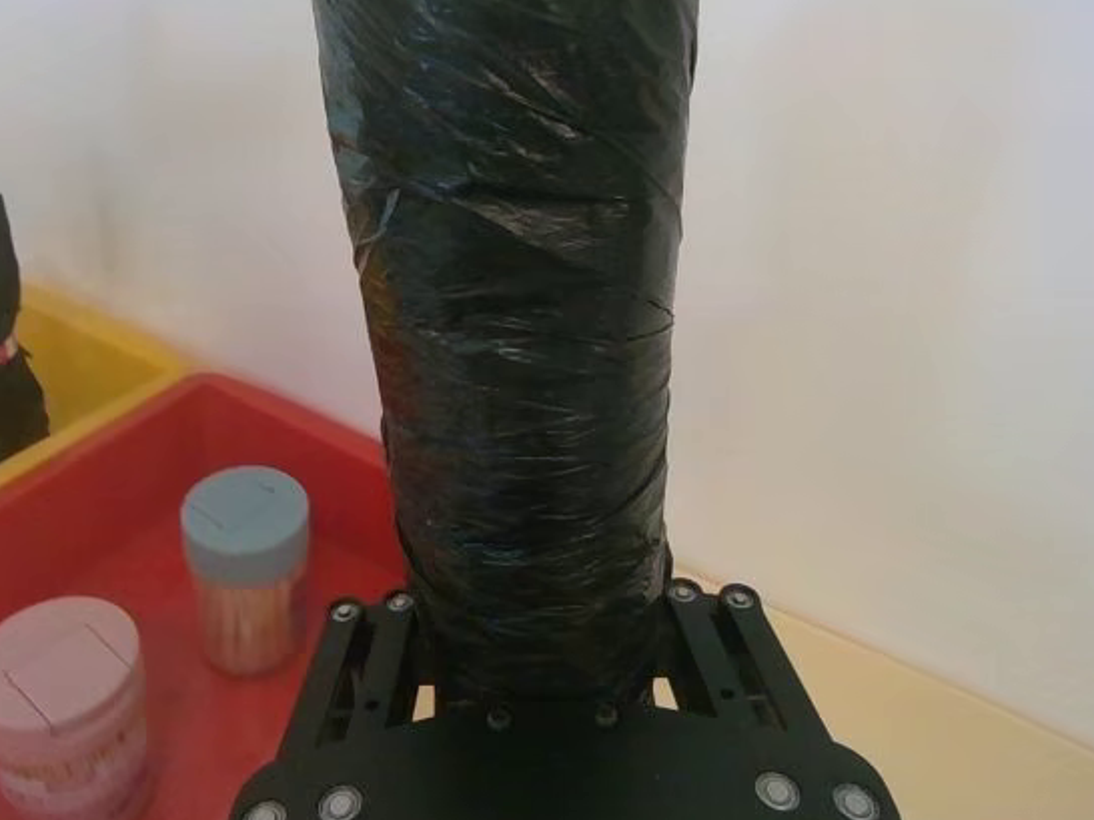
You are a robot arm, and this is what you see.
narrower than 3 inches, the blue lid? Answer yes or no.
Yes
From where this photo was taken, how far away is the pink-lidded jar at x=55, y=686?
Depth: 9.6 inches.
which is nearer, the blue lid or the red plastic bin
The blue lid sits closer.
